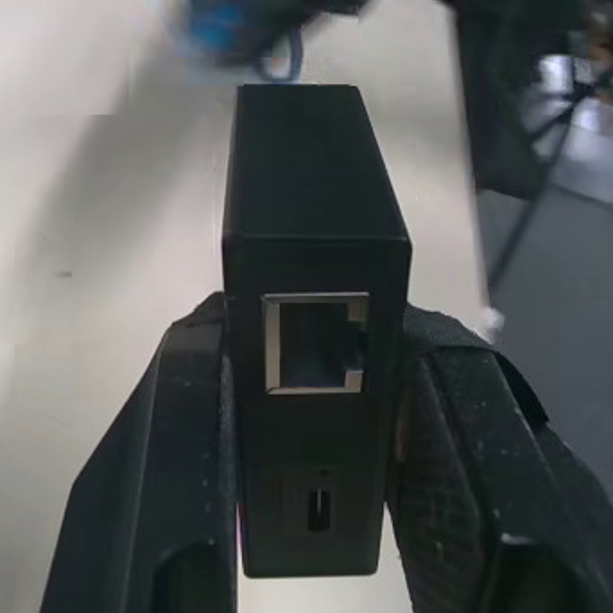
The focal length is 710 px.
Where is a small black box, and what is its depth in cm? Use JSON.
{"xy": [318, 248], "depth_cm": 7.3}
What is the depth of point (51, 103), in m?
0.28
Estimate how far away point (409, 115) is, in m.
0.42
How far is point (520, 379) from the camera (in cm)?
7.3
